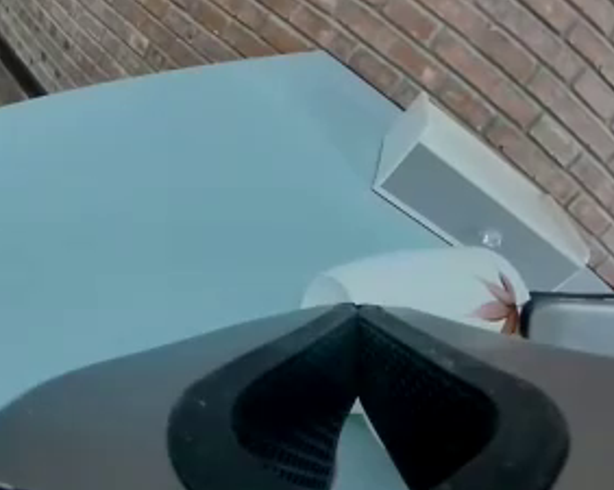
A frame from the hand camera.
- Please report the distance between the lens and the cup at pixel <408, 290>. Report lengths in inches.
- 5.5 inches.
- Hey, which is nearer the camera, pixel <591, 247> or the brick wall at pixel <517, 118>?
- The brick wall at pixel <517, 118>.
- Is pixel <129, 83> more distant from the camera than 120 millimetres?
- Yes.
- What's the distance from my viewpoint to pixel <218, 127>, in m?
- 0.234 metres.
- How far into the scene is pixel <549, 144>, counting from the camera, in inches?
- 19.2 inches.
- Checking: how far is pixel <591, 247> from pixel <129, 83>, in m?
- 0.826 metres.
